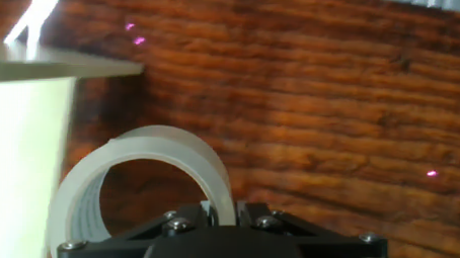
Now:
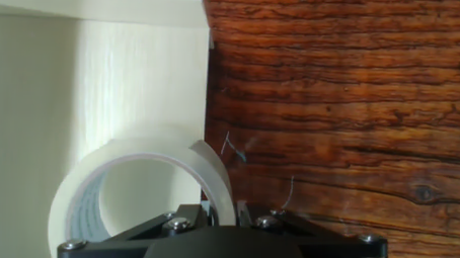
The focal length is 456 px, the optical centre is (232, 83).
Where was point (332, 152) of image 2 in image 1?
[246, 188]
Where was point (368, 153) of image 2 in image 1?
[280, 193]
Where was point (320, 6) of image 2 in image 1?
[250, 46]
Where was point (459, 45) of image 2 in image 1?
[380, 101]
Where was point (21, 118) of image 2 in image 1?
out of view
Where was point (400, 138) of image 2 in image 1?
[313, 183]
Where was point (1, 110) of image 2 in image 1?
out of view
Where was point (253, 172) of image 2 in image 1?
[165, 201]
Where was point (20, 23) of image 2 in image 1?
out of view
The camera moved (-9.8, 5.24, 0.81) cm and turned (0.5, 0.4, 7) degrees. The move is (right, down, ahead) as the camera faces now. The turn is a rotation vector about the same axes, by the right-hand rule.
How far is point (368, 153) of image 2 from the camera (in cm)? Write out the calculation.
In image 1: (280, 193)
Lens distortion: small
With the camera's turn undone = (280, 193) rotated by (-0.5, -0.4, -7) degrees = (290, 191)
Shift in x = 290 - 368 = -78 px
Pixels from centre = 290 - 232 = 58 px
Depth = (focal length * move right - pixels from centre * move ahead) / shift = (456 * (-9.8) - 58 * 0.81) / (-78) = (-4468.8 - 46.98) / (-78) = -4515.78 / (-78) = 57.9 cm
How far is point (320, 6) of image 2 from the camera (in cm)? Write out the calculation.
In image 1: (250, 46)
Lens distortion: small
With the camera's turn undone = (250, 46) rotated by (-0.5, -0.4, -7) degrees = (242, 48)
Shift in x = 242 - 320 = -78 px
Pixels from centre = 242 - 232 = 10 px
Depth = (focal length * move right - pixels from centre * move ahead) / shift = (456 * (-9.8) - 10 * 0.81) / (-78) = (-4468.8 - 8.1) / (-78) = -4476.9 / (-78) = 57.4 cm
